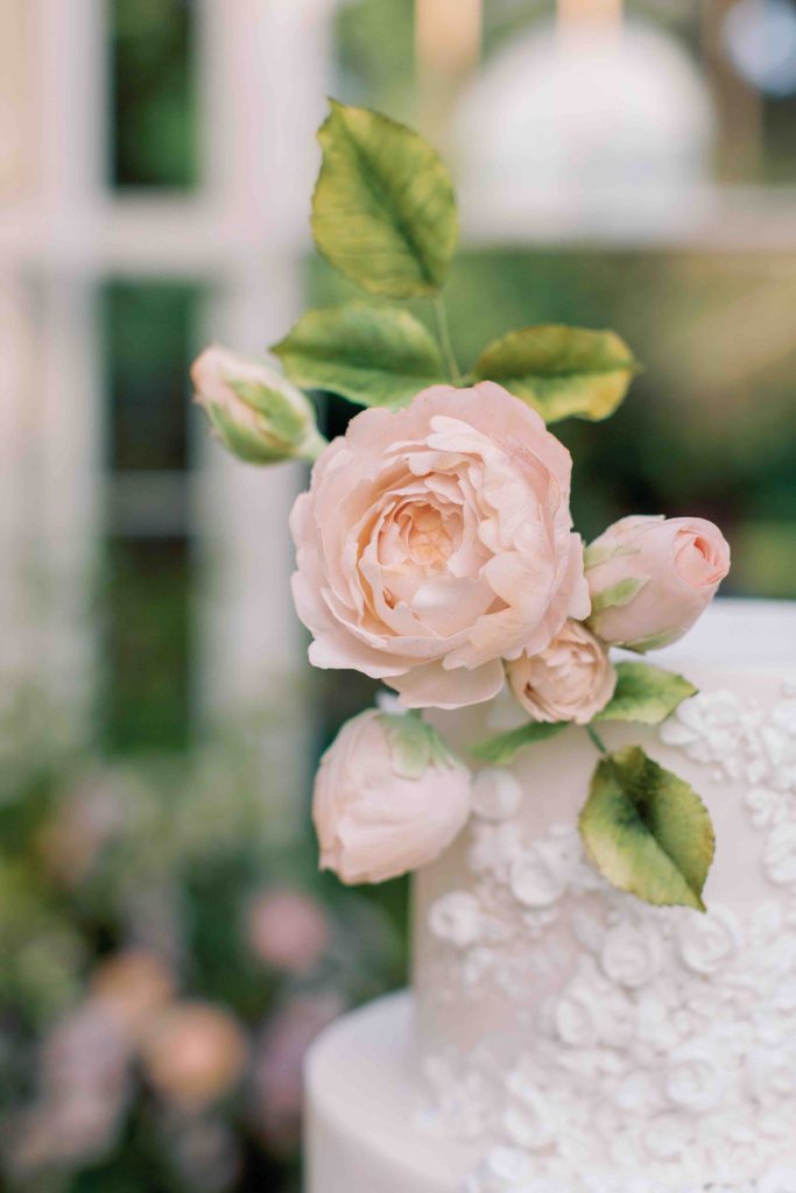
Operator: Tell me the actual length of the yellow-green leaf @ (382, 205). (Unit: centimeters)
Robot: 5.3
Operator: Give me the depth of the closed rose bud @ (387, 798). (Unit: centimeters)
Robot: 51.2
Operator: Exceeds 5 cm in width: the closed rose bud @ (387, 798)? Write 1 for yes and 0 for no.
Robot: 0
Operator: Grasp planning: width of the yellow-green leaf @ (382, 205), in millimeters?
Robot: 36
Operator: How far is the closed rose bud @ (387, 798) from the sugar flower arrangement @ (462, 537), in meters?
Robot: 0.071
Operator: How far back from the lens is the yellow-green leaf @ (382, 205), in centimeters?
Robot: 53.9
